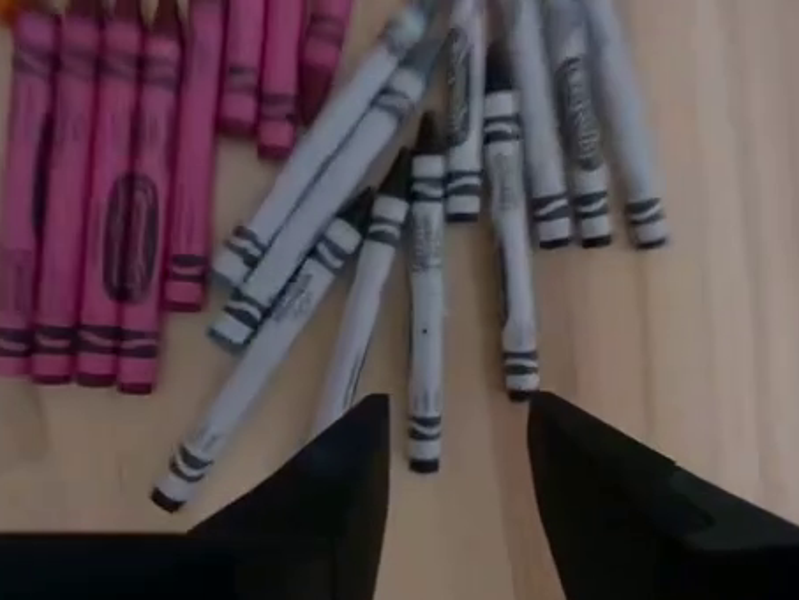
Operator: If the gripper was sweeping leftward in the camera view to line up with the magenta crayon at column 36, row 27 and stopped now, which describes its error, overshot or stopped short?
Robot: Stopped short
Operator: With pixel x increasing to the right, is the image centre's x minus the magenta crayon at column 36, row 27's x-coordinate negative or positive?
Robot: Positive
